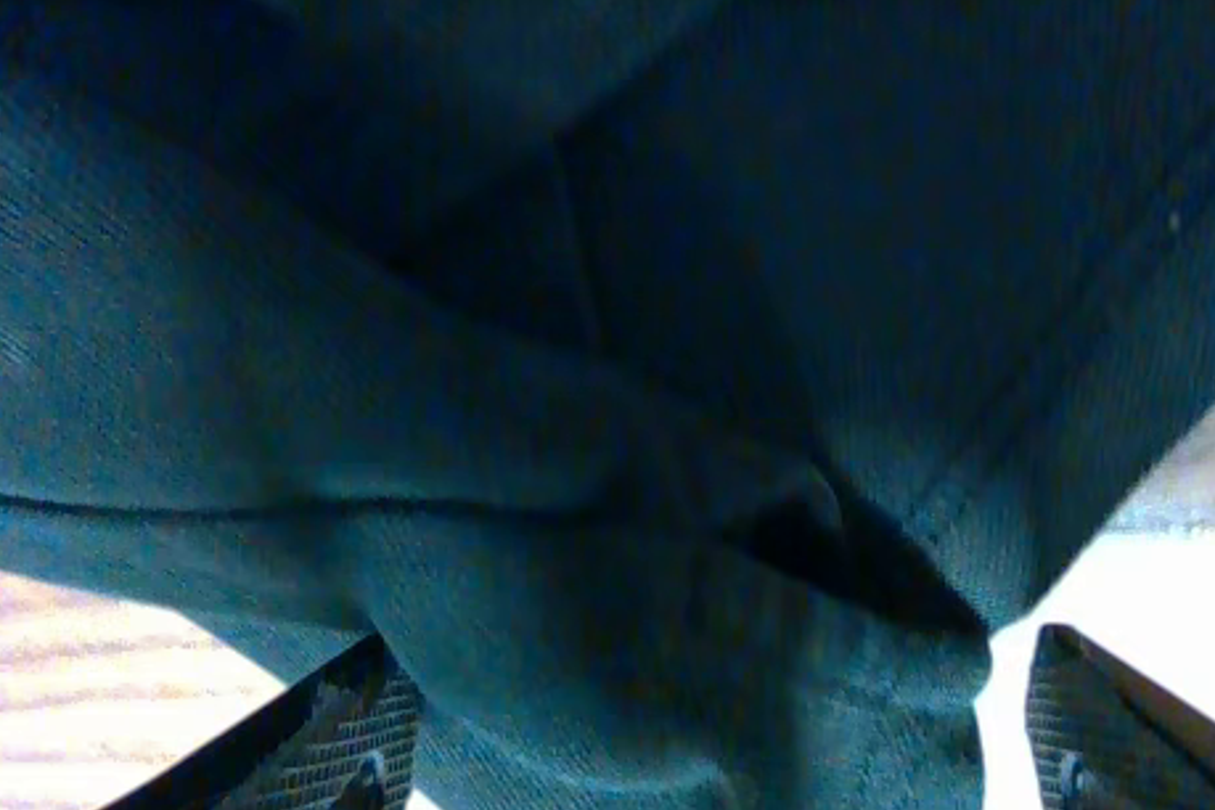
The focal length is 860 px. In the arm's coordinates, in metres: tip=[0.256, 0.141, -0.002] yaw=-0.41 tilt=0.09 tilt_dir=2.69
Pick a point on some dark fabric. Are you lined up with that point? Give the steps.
Dark fabric: at (591, 295)
Going straight down, the gripper lands at: (713, 697)
Error right in the picture ≈ -0.014 m
Error up in the picture ≈ 0.042 m
Picture right, in the arm's axes = (cos(yaw), sin(yaw)) = (cos(-0.41), sin(-0.41)) = (0.917, -0.399)
Picture up, in the arm's axes = (-sin(yaw), cos(yaw)) = (0.399, 0.917)
Move = error right × picture right + error up × picture up = -0.014 × (0.917, -0.399) + 0.042 × (0.399, 0.917) = (0.004, 0.044) m
Target = tip + move = (0.256, 0.141) + (0.004, 0.044) = (0.260, 0.185) m
Length of the move = √(0.004² + 0.044²) = 0.044 m
Lined up (within 0.02 m)? 0.044 ≥ 0.02, so no
